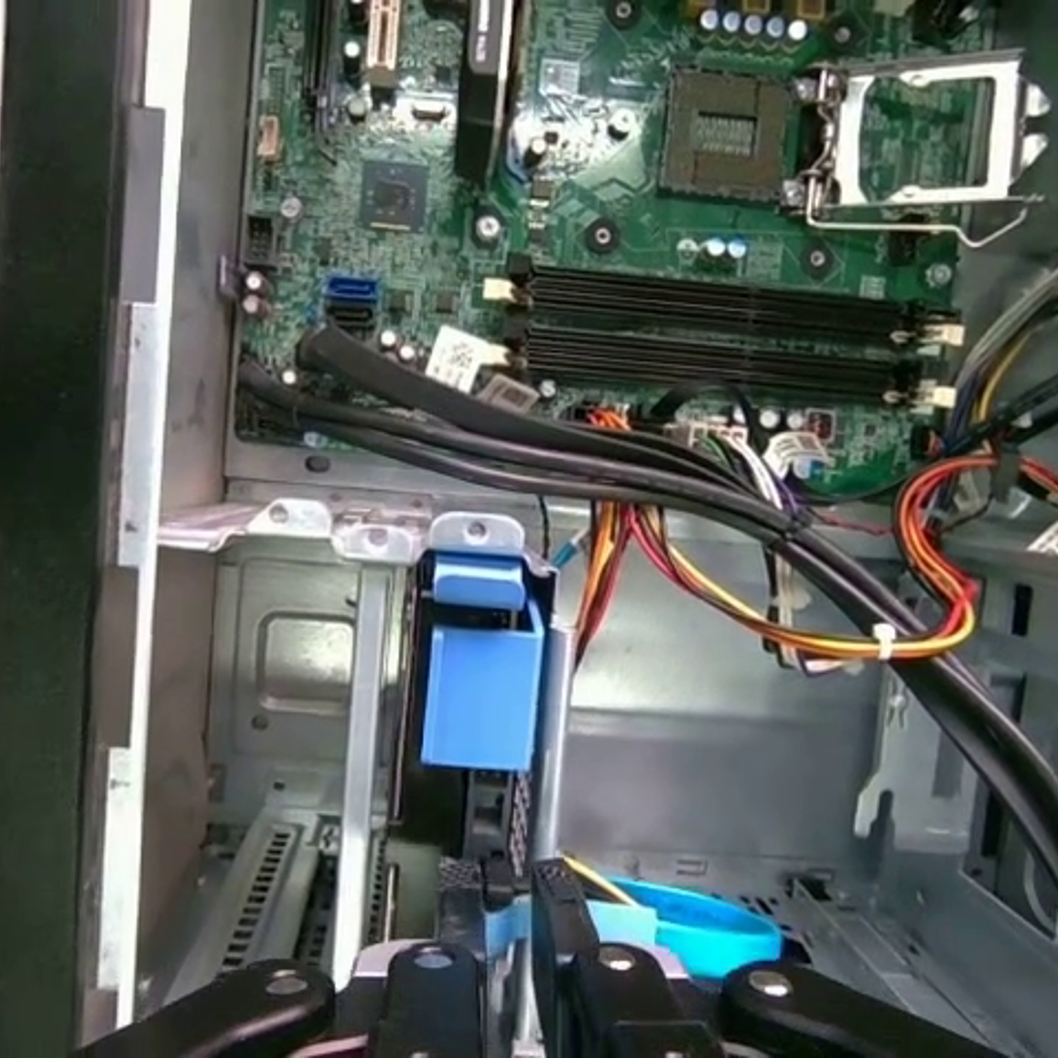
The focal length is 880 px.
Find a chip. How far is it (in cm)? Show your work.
Location: (726, 120)
Opposite edges: (720, 197), (732, 74)
Span in pixels = √((732 − 720)² + (197 − 74)²) = 124 px
True span ≈ 4.1 cm
Distance from the camera = focal length × true span ÷ span in pixels = 880 × 4.1 ÷ 124 = 29.1 cm
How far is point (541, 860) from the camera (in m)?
0.16
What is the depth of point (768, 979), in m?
0.11
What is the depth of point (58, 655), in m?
0.14
